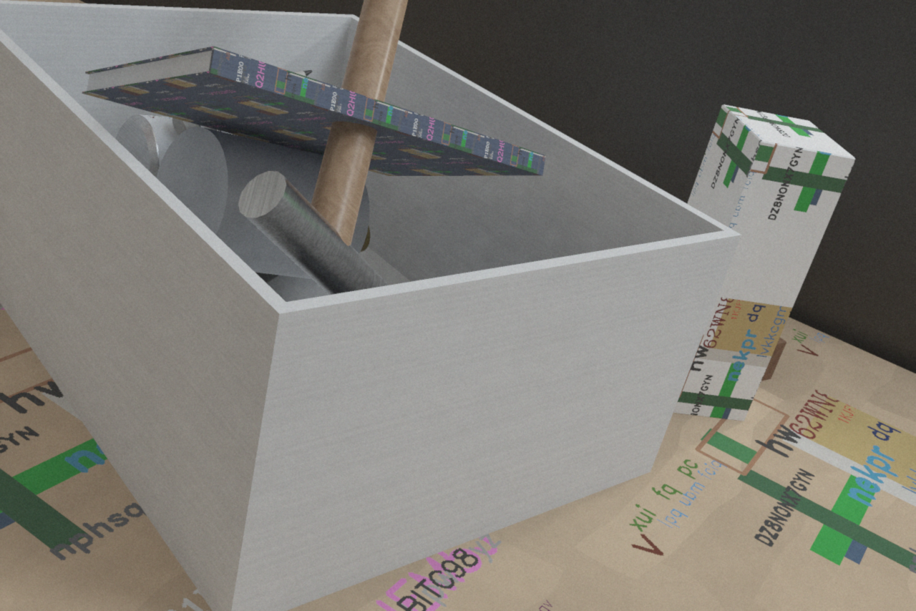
Q1. Tell me if the box located at [780, 240] is farther away than the hammer located at [339, 172].
[a] No
[b] Yes
A1. b

Q2. Next: pixel [583, 269] or pixel [811, 227], which is closer to the camera?
[a] pixel [583, 269]
[b] pixel [811, 227]
A2. a

Q3. ok so the book located at [302, 114] and pixel [101, 42], which one is further away from the camera in this shot
[a] the book located at [302, 114]
[b] pixel [101, 42]
A3. b

Q4. what's the gap in depth from pixel [482, 356] to pixel [656, 211]
[a] 13.0 cm
[b] 7.3 cm
A4. a

Q5. I need the actual distance from the hammer located at [339, 172] to pixel [656, 211], not the on-screen one.
[a] 11.9 cm
[b] 19.8 cm
[c] 32.9 cm
[d] 54.7 cm
A5. b

Q6. Tell me how far into the scene pixel [346, 557] sits, measured from the camera.
[a] 207.3 cm
[b] 50.0 cm
[c] 24.6 cm
[d] 101.8 cm
A6. b

Q7. What's the range from the camera to pixel [80, 305]?
[a] 55.5 cm
[b] 31.8 cm
A7. a

Q8. Using depth, how far is the book located at [302, 114] from the box located at [780, 240]?
[a] 32.2 cm
[b] 54.7 cm
A8. a

